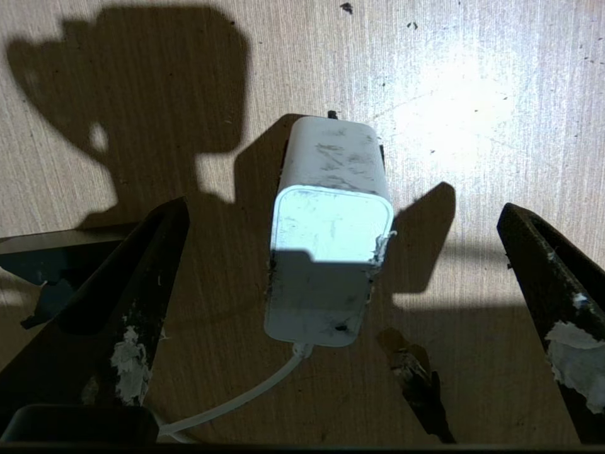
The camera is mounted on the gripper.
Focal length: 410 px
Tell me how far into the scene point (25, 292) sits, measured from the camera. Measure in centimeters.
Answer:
18.2cm
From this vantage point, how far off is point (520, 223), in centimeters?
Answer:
11.5cm
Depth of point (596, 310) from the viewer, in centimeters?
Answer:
8.3cm
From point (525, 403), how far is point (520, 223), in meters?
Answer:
0.119m
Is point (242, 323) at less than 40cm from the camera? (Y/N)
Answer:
Y
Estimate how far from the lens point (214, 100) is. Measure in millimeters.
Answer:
156mm
